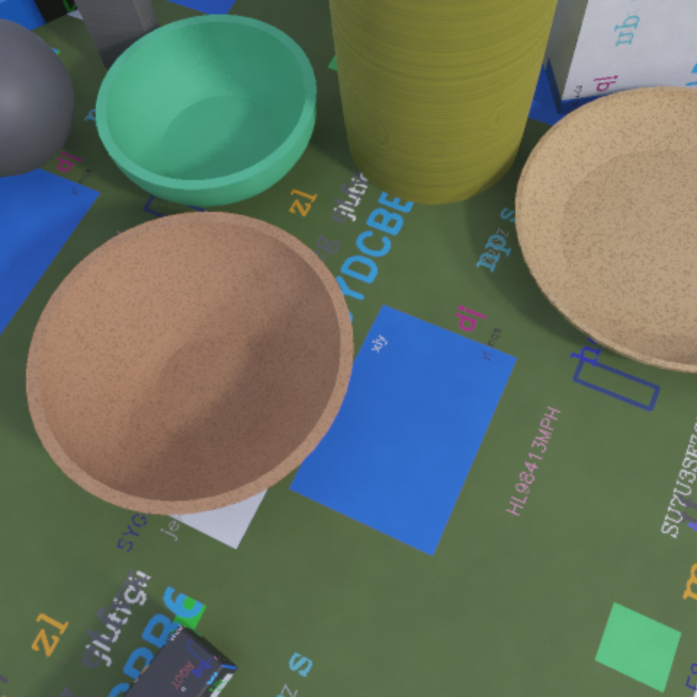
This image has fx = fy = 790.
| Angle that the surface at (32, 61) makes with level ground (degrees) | 51° |
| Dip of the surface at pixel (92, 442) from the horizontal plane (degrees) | 53° |
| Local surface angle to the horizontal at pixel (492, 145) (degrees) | 88° |
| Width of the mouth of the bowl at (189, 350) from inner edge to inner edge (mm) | 108 mm |
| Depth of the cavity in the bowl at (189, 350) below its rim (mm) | 38 mm |
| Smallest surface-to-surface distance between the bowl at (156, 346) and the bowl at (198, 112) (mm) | 17 mm |
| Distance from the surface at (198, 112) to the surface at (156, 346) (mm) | 123 mm |
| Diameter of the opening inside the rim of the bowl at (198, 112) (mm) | 86 mm |
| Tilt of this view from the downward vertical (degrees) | 24° |
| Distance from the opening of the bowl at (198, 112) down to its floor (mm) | 30 mm |
